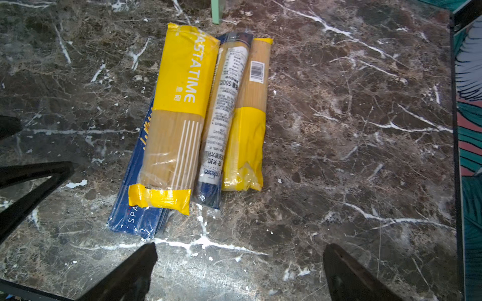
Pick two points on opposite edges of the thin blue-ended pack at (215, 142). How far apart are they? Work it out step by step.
Real size ≈ 26.3 cm
Endpoints: (203, 205), (237, 32)
Apparent size = √((237 - 203)² + (205 - 32)²) = 176 px
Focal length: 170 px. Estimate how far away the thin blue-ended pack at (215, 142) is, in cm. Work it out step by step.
Distance = focal length · real size / apparent size = 170 · 26.3 / 176 = 25.4 cm
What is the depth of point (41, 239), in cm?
24.8
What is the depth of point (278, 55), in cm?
34.2
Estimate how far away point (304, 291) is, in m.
0.258
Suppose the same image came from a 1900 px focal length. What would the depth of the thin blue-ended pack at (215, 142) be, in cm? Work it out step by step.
Distance = focal length · real size / apparent size = 1900 · 26.3 / 176 = 283.9 cm
